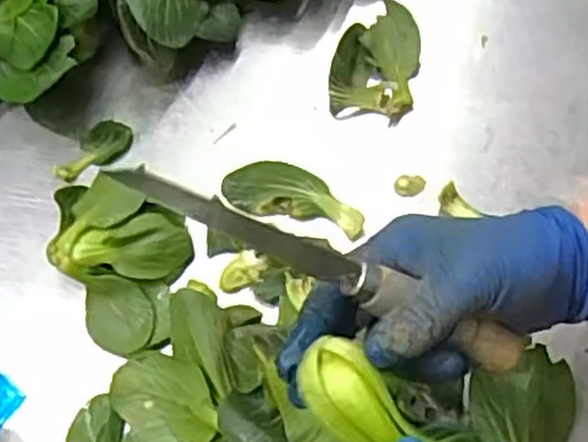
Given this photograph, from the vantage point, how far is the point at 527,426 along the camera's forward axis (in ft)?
1.44

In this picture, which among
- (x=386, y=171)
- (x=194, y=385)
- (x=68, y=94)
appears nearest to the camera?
(x=194, y=385)

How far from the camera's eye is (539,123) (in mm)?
554

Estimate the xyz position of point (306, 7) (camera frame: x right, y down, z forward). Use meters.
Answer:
(0.010, -0.172, 0.611)

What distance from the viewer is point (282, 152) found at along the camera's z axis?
1.822ft

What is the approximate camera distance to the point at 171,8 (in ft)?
1.81

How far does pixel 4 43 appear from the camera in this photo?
0.55 metres

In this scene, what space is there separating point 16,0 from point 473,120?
0.34 m

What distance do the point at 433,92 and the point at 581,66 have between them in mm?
112

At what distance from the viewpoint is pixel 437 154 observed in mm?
548

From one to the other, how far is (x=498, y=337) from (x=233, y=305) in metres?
0.20

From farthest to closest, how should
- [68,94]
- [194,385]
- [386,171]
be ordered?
1. [68,94]
2. [386,171]
3. [194,385]

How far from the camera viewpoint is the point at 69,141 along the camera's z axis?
570 millimetres

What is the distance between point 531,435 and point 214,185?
267 mm

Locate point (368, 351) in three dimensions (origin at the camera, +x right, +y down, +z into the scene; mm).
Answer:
(29, 51, 304)

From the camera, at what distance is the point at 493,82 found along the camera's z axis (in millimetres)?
571

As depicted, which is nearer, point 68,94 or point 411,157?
point 411,157

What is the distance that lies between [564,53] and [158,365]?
14.68 inches

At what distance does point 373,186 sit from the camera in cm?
53.4

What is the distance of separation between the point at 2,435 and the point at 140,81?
0.894 feet

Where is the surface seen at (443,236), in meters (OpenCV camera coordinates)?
(0.067, 0.007, 0.346)

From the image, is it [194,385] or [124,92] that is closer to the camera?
[194,385]
